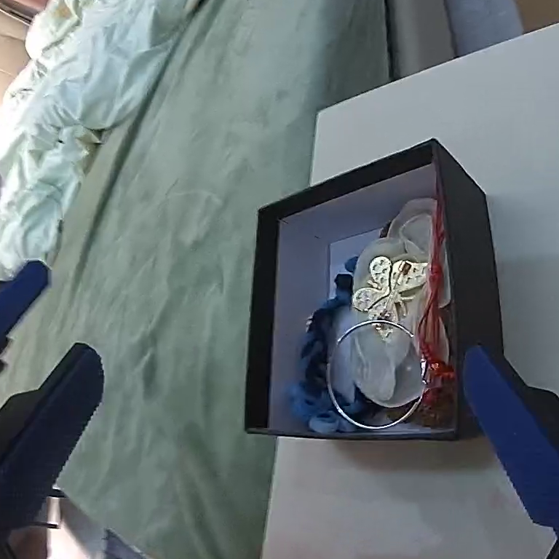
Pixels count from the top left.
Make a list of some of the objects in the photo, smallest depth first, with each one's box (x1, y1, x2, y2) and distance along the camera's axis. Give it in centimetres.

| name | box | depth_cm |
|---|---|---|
| red string bracelet | [417, 199, 456, 405] | 17.5 |
| blue scrunchie | [289, 257, 373, 435] | 20.6 |
| gold butterfly hair clip | [352, 255, 429, 324] | 20.7 |
| black box | [245, 140, 502, 440] | 25.4 |

